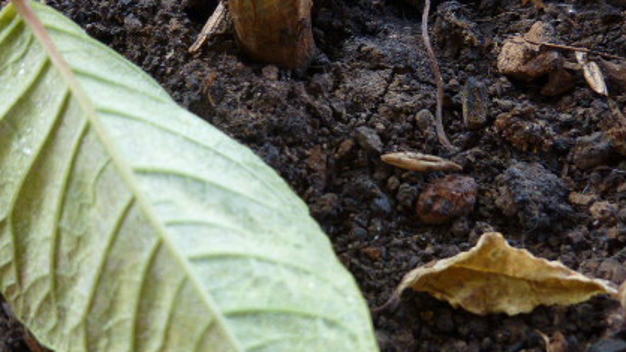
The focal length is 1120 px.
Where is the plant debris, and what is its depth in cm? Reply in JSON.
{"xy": [502, 280], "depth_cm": 13.3}
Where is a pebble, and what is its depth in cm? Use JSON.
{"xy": [533, 196], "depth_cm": 14.0}
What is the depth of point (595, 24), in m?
0.158
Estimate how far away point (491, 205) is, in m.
0.143
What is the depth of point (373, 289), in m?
0.136
